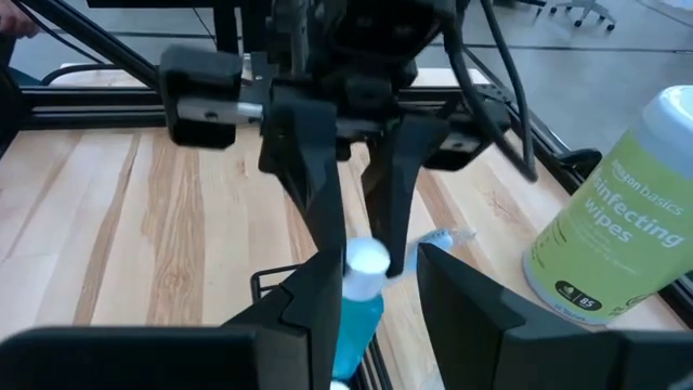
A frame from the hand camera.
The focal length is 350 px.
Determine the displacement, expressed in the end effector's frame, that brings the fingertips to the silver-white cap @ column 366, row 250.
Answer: Left 0.1cm; down 2.2cm; forward 4.3cm
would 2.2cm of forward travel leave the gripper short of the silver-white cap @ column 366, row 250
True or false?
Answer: True
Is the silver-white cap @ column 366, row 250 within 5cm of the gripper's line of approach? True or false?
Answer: True
